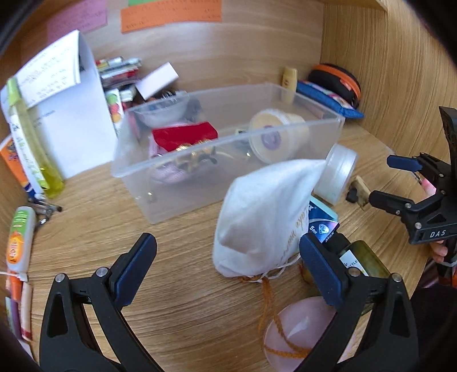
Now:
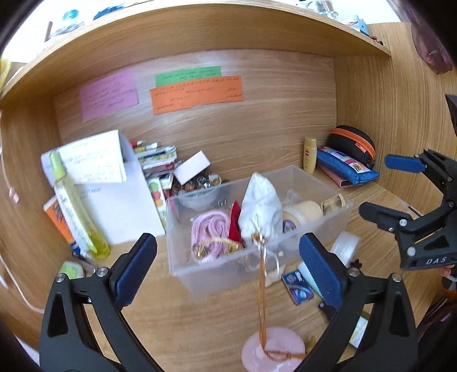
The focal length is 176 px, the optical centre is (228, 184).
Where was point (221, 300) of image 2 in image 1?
[185, 225]
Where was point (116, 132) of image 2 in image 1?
[76, 32]
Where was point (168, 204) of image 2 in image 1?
[127, 117]
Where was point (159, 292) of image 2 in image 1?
[109, 221]
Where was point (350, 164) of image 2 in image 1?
[334, 97]
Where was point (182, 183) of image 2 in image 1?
[145, 98]
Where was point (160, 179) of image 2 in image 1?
[120, 90]
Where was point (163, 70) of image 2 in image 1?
out of view
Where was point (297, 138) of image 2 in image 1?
[277, 67]
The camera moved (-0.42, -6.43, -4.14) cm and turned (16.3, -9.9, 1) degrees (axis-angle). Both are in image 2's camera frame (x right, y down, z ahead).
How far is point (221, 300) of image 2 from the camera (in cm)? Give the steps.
Match in image 1: (185, 225)
Lens distortion: too large to triangulate
Depth by eye ≈ 19.3 cm
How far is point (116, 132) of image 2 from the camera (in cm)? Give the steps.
Match in image 1: (76, 32)
Lens distortion: too large to triangulate
Depth by eye ≈ 18.3 cm
